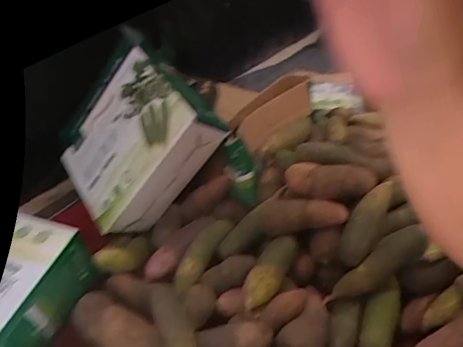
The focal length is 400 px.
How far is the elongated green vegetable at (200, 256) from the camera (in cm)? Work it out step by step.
Edges: (226, 220), (178, 293)
Physical span ≈ 18.8 cm
Span in pixels = √((226 − 178)² + (293 − 220)²) = 87 px
Depth = focal length × physical span / span in pixels = 400 × 18.8 / 87 = 86.4 cm
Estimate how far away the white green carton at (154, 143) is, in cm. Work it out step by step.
Edges: (196, 91), (90, 217)
Physical span ≈ 38.7 cm
Span in pixels = √((196 − 90)² + (217 − 91)²) = 165 px
Depth = focal length × physical span / span in pixels = 400 × 38.7 / 165 = 93.8 cm
